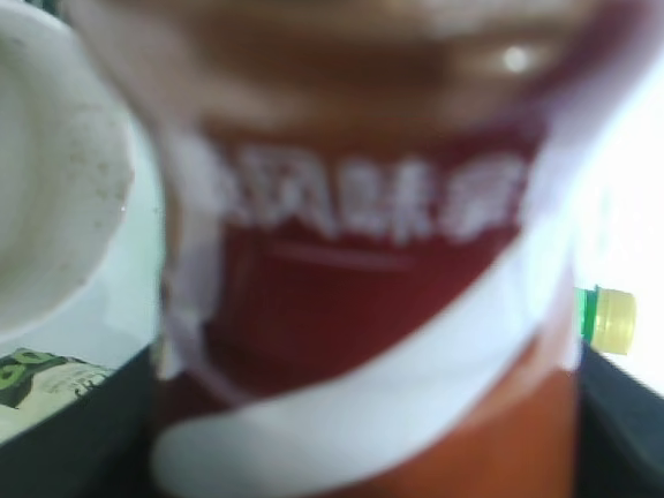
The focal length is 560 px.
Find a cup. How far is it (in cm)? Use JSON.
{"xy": [65, 127], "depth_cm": 15.2}
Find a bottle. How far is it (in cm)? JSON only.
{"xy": [608, 311], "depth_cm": 27.2}
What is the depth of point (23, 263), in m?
0.145
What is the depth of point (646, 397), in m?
0.081
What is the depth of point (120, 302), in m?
0.264
